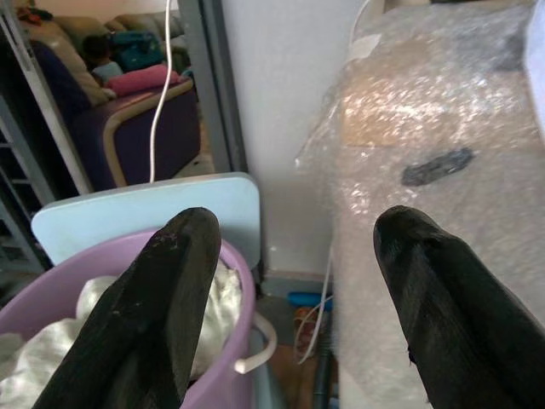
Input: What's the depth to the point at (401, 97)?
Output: 0.271 m.
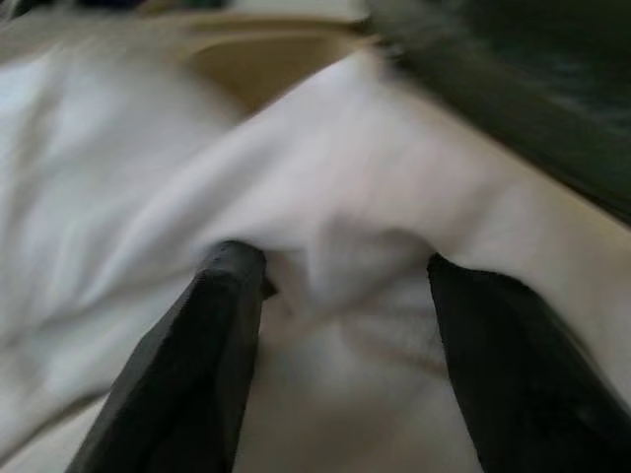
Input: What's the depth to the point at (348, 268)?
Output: 0.088 m.
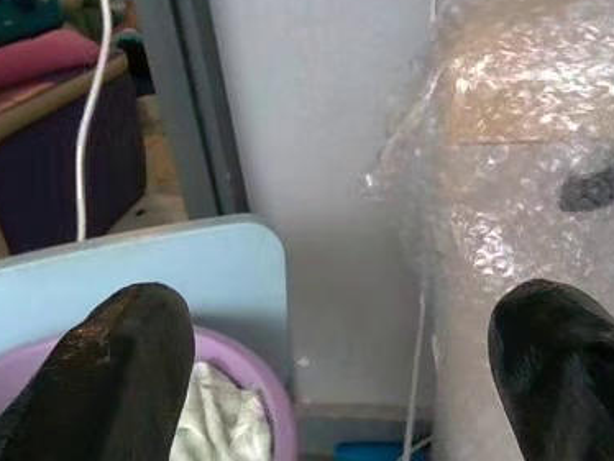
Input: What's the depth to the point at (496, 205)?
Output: 0.336 m.
